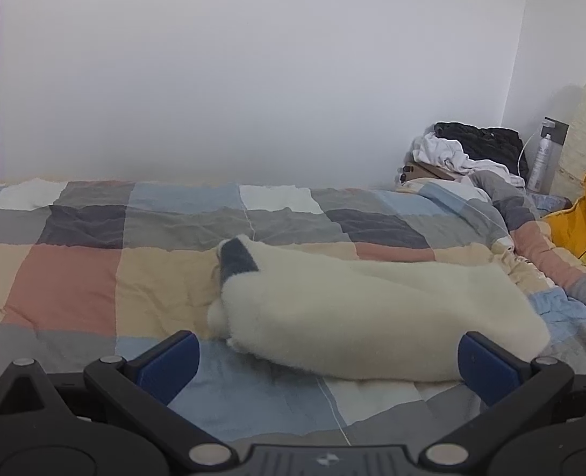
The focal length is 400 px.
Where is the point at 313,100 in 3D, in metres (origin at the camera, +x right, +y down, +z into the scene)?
(0.068, -0.490, 1.400)

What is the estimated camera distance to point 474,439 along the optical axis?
0.203 ft

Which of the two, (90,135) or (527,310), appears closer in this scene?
(527,310)

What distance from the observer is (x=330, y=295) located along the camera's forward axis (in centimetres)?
50.1

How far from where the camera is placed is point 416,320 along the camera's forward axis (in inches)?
18.45

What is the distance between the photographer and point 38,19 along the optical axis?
1.033 m

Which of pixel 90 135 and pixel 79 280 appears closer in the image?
pixel 79 280

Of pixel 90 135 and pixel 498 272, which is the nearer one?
pixel 498 272

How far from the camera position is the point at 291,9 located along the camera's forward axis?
123.2 centimetres

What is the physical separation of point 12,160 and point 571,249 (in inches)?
69.63

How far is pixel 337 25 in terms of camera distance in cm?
128.8

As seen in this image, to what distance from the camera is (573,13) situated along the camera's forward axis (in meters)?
1.098

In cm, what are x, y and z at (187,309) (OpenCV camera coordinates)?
(-14.8, 9.8, 54.8)

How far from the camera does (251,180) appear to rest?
148.1 cm

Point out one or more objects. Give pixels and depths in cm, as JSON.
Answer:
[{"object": "checked quilt", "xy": [62, 281], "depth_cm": 57.6}, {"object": "spray bottle", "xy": [543, 163], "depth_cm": 123.5}, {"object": "cream fleece garment", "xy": [374, 313], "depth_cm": 47.4}]

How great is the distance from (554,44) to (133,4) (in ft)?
5.074

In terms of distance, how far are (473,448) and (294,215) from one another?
838 millimetres

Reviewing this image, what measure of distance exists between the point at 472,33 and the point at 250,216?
1233 millimetres
